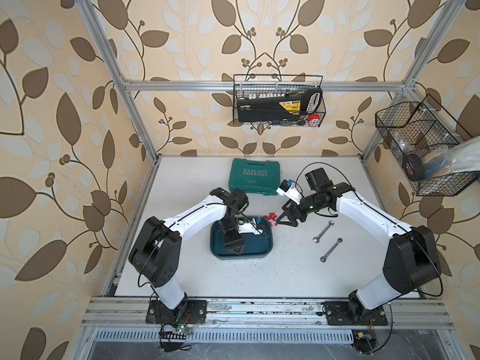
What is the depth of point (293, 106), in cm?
84.3
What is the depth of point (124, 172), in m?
0.997
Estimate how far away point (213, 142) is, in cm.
119.6
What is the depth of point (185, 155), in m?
1.266
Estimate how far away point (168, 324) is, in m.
0.725
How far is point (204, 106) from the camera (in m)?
1.022
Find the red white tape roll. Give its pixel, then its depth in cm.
(314, 119), 87.5 cm
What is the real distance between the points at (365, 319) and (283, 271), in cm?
29.2
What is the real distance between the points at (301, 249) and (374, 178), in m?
0.628
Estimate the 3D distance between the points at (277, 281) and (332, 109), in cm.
79.1
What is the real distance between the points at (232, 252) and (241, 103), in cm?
54.6
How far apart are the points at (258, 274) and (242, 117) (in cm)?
61.4
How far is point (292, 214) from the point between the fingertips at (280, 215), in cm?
9.6
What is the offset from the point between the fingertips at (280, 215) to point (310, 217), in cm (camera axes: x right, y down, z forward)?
9.2, -0.5, -7.3
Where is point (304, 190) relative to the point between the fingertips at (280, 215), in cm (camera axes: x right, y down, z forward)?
7.1, -10.0, -8.2
